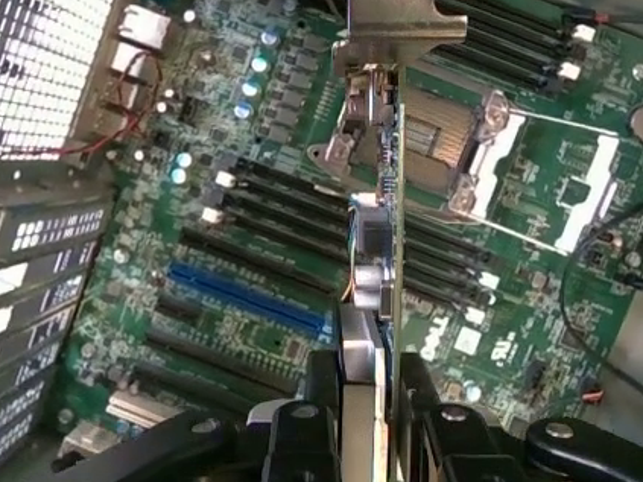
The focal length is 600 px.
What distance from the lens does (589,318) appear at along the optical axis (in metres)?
0.327

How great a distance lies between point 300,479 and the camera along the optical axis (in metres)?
0.087

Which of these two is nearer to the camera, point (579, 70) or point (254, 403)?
point (579, 70)

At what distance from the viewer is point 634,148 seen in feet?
1.031

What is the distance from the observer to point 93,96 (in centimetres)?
29.9

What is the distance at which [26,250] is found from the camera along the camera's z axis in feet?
0.825

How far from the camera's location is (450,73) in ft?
1.030

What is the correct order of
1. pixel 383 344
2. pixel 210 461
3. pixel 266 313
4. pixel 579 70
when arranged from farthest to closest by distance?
pixel 266 313, pixel 579 70, pixel 383 344, pixel 210 461

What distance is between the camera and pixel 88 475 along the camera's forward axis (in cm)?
8.9

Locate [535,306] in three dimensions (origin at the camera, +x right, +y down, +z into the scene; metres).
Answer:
(0.117, 0.035, 0.328)

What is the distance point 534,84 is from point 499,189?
5.7 cm

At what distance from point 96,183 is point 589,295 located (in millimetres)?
273

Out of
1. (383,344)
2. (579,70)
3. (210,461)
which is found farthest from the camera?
(579,70)

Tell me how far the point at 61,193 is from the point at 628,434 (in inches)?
13.11

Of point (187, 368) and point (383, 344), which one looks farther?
point (187, 368)

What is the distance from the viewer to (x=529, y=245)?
323 mm

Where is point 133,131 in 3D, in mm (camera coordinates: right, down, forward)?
(-103, -60, 323)

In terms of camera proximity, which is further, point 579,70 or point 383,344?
point 579,70

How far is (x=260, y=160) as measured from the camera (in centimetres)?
32.5

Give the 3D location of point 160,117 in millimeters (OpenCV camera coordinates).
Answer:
(-88, -68, 324)

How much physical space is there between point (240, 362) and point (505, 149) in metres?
0.184

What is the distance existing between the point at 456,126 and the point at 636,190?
10.2 cm

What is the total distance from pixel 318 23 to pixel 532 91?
4.71 inches
